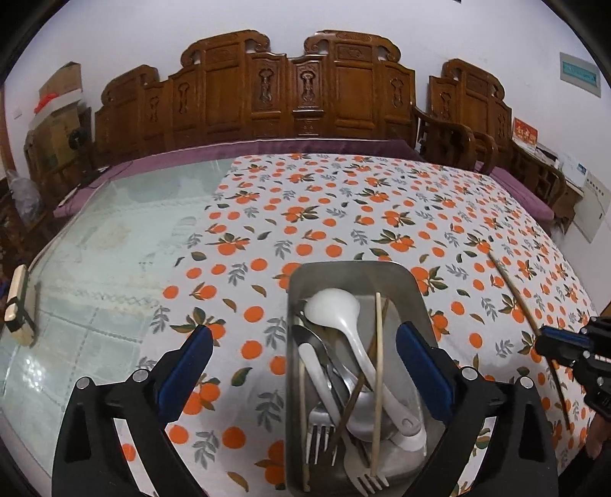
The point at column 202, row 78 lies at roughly 92.3cm from the camera.
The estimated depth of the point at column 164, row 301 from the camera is 25.1cm.
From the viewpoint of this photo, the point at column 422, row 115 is 90.5cm away.
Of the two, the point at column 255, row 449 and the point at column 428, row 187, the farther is the point at column 428, row 187.
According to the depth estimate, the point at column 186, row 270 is 29.1cm from the camera.
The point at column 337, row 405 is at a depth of 16.8cm.
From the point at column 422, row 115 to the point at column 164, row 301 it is 126.8cm.
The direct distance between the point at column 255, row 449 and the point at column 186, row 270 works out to 23.6cm.
